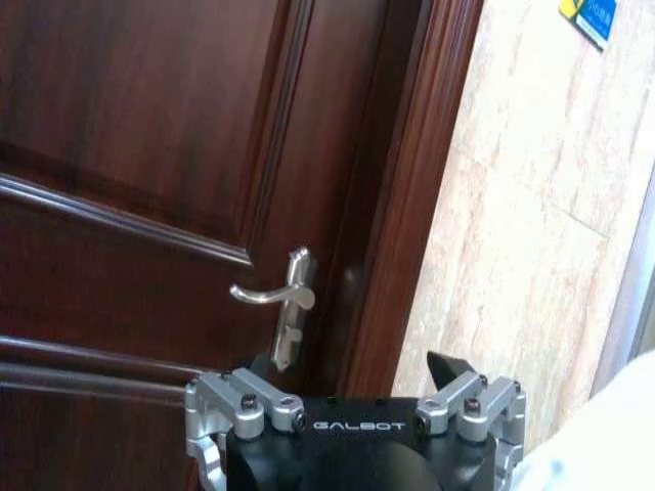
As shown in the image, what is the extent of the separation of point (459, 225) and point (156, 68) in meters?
0.423

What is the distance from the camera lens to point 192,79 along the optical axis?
0.416 meters

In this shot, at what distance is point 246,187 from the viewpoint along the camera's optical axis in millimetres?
455

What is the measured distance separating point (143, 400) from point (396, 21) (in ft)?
1.696

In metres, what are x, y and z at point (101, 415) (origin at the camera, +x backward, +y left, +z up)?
(-0.420, 0.290, -0.159)

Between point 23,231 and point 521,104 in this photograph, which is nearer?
point 23,231

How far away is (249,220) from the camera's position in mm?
462

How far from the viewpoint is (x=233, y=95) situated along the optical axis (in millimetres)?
436

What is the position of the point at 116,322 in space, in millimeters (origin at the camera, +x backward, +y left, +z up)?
(-413, 267, -69)

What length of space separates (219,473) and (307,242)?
1.196ft

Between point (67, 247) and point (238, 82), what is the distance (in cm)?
25.2

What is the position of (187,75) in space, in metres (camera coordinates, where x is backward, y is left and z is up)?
(-0.414, 0.178, 0.162)

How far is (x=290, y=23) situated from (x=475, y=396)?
431mm

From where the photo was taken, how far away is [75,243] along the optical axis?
38.8cm

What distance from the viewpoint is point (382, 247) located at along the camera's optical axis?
423mm

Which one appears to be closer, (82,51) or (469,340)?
(82,51)

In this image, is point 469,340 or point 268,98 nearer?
point 268,98

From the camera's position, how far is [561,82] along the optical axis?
1.690ft

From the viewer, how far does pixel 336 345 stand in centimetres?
46.1

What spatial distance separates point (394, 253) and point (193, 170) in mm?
269

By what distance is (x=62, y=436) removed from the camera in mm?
408
